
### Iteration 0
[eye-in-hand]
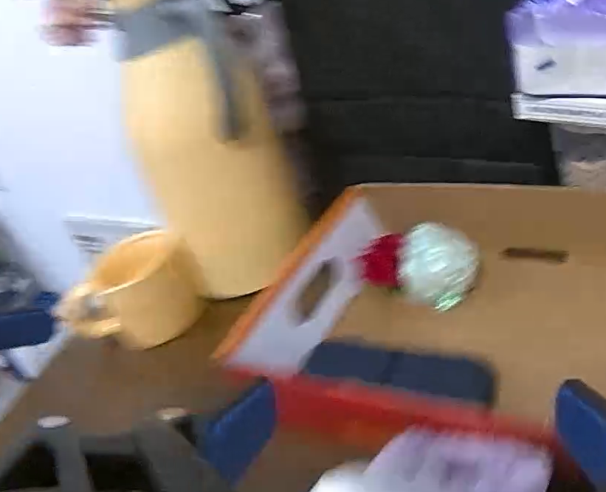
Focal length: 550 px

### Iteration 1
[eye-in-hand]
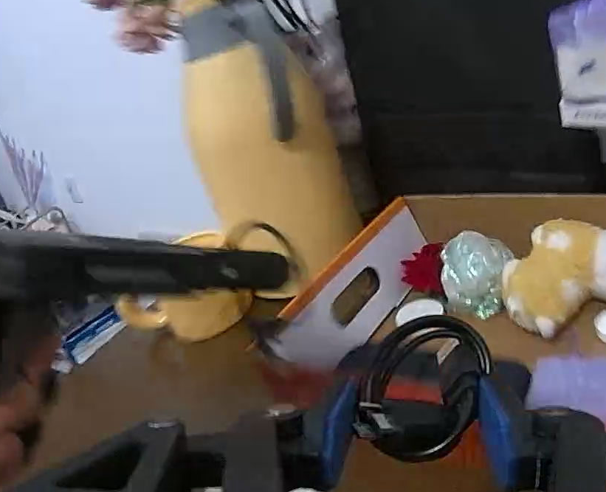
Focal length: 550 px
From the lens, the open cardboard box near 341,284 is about 442 millimetres away.
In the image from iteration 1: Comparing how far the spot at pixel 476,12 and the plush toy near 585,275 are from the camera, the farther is the spot at pixel 476,12.
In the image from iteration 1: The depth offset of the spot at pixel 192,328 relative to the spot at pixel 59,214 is -1314 millimetres.
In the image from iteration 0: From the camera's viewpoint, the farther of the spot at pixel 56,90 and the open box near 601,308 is the spot at pixel 56,90.
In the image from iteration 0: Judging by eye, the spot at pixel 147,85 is 453 millimetres from the camera.
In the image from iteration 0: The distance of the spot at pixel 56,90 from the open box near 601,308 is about 1079 millimetres.
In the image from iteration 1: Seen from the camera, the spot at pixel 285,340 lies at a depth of 393 millimetres.
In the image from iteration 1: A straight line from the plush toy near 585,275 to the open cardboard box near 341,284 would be 191 millimetres long.
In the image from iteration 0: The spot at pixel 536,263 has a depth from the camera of 445 millimetres.
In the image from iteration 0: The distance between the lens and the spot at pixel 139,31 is 438 millimetres.
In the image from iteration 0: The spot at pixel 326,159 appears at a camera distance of 604 millimetres.
